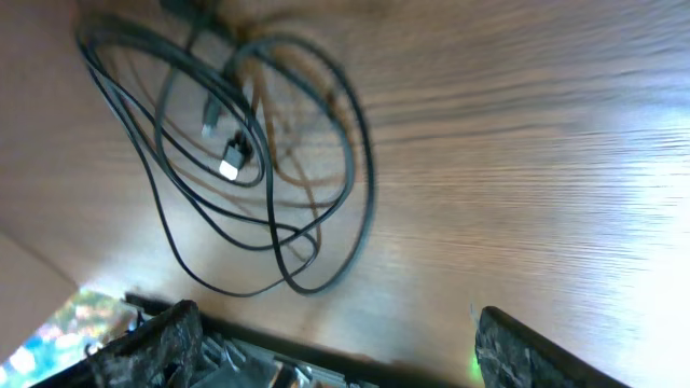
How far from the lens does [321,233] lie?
10.16 inches

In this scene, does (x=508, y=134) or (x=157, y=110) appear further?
(x=157, y=110)

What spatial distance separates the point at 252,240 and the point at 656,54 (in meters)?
0.285

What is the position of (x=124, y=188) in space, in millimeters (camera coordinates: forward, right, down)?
(352, -220, -5)

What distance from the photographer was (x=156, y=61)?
0.203 metres

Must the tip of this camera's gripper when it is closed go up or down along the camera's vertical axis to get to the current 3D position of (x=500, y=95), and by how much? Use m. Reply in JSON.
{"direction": "up", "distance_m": 0.073}

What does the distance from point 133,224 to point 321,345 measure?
273 millimetres

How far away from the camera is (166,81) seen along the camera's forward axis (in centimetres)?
21.1

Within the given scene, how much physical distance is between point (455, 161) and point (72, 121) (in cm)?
31.8

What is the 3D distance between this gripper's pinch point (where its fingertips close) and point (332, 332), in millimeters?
319

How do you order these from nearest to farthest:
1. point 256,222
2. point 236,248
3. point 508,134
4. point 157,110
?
point 508,134 → point 157,110 → point 256,222 → point 236,248

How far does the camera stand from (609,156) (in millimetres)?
135

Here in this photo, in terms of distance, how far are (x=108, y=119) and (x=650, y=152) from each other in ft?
1.088

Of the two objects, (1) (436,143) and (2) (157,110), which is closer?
(1) (436,143)

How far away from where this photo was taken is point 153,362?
0.072 m

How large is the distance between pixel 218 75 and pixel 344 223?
119mm

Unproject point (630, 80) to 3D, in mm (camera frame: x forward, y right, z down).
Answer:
(115, 96, -37)

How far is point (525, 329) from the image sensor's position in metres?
0.076

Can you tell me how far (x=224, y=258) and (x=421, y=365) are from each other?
0.759ft

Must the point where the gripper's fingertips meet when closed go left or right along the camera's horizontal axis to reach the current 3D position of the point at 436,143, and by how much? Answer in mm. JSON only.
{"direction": "right", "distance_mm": 44}

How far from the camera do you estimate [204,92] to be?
0.671ft

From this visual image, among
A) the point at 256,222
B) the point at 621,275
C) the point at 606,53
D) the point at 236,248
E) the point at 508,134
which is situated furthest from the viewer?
the point at 236,248

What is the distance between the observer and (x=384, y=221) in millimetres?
218

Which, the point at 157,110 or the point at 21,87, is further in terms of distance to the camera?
the point at 21,87

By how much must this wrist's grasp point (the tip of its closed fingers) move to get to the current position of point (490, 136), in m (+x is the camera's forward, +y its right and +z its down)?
(0.055, 0.064, -0.059)

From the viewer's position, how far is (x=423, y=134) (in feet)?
0.535

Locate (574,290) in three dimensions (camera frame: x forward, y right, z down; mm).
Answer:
(192, 129, 54)
